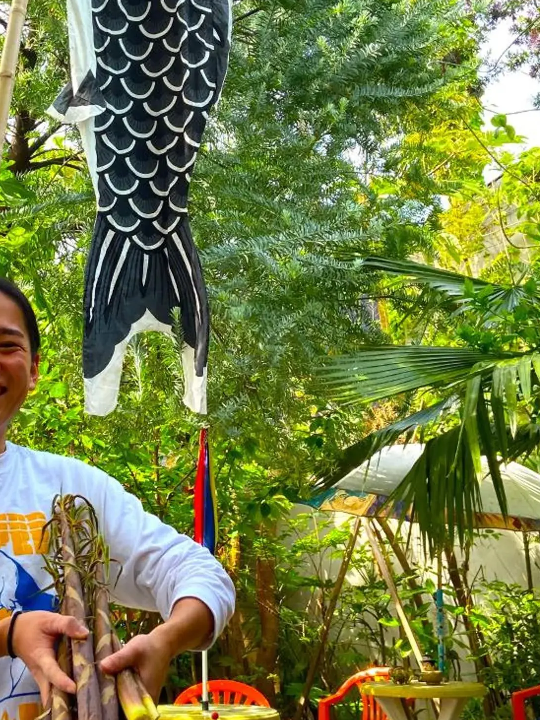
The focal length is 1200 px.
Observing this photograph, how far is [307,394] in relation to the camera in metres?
4.17

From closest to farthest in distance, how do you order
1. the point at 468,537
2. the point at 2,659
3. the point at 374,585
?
the point at 2,659 < the point at 468,537 < the point at 374,585

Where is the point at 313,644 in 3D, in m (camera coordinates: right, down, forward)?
(0.22, 1.50, 6.50)

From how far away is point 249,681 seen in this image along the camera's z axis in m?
6.17

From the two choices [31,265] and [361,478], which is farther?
[361,478]

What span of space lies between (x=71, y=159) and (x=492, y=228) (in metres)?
6.11

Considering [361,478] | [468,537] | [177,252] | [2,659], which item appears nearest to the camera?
[2,659]

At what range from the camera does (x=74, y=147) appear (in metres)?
4.17

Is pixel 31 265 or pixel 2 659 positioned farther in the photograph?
pixel 31 265

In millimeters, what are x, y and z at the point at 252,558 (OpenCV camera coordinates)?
(-91, 988, 6074)

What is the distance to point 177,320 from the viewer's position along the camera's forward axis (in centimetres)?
320

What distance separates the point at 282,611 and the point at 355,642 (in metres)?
0.44

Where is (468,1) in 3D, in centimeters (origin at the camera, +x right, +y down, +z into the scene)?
(90, -164, 550)

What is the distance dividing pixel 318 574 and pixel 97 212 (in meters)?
4.13

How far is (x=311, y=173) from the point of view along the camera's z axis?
4080 millimetres

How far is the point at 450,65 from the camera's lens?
4774mm

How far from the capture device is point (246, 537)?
5.64 m

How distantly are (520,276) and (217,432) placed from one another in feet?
14.1

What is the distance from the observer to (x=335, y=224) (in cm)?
397

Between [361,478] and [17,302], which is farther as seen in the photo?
[361,478]

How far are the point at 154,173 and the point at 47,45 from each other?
93 cm

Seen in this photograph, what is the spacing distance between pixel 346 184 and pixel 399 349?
0.67 meters

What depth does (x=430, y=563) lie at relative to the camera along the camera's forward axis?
22.3 feet
